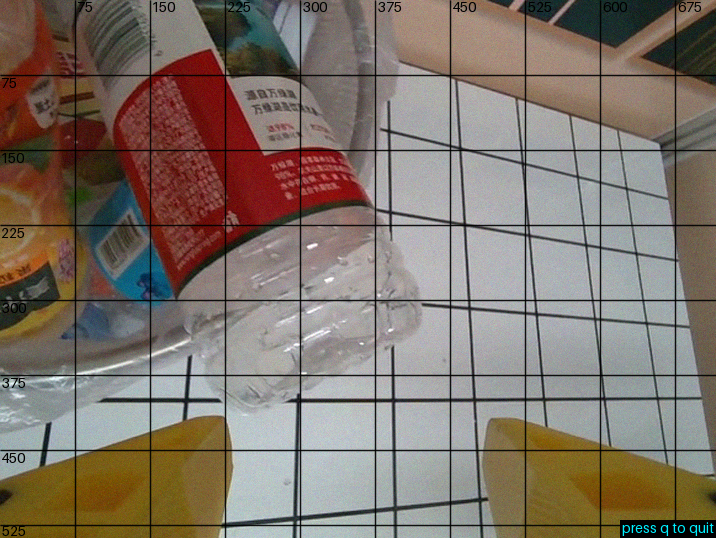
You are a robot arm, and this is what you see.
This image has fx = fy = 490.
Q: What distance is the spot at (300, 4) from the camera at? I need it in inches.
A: It's 8.8 inches away.
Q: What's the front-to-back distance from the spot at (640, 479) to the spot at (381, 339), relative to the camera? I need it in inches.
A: Just about 2.1 inches.
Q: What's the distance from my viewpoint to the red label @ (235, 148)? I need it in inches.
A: It's roughly 4.7 inches from the lens.
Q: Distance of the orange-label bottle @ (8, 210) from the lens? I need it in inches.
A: 5.1 inches or so.
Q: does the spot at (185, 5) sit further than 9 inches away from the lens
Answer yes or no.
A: No.
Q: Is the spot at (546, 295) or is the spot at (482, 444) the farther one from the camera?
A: My answer is the spot at (546, 295).
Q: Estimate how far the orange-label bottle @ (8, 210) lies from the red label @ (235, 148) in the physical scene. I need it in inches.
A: Somewhere around 2.7 inches.
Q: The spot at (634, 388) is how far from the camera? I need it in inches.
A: 25.1 inches.
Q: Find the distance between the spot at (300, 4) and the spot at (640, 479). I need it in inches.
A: Approximately 9.0 inches.
